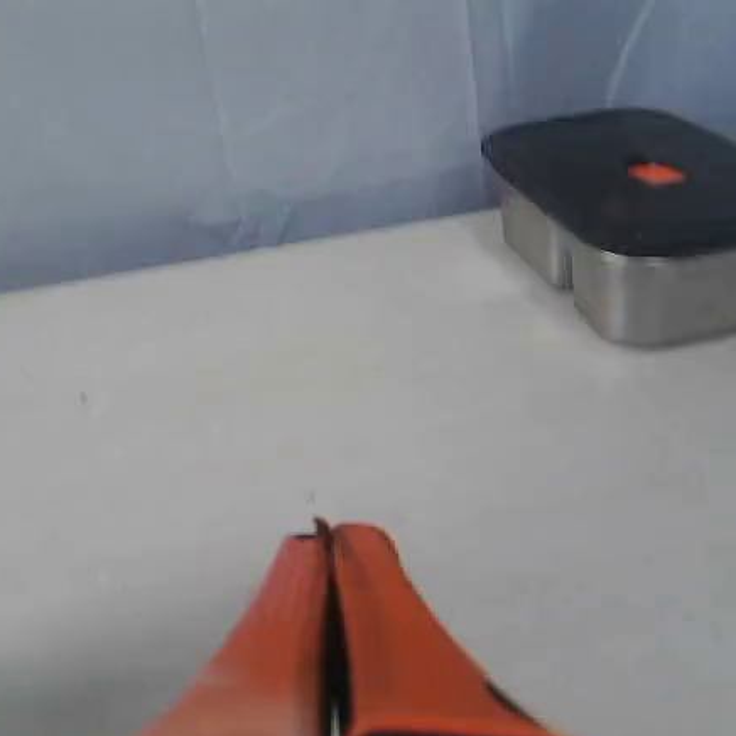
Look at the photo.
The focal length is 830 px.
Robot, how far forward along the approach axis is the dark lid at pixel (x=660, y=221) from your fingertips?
37.5 centimeters from the fingertips.
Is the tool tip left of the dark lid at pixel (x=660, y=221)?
Yes.
